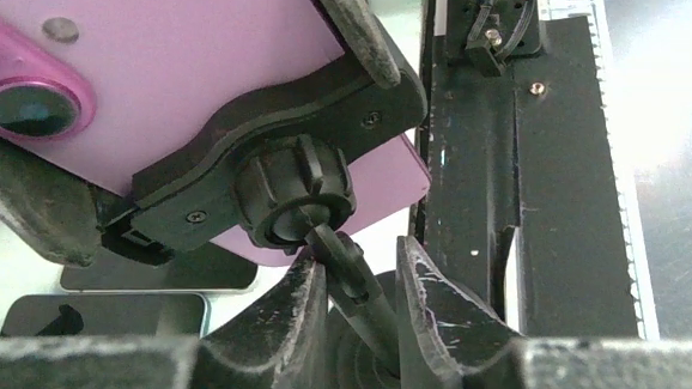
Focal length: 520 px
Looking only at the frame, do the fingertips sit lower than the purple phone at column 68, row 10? yes
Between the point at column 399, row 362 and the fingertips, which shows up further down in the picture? the point at column 399, row 362
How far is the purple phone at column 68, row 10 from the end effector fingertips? 0.093 metres
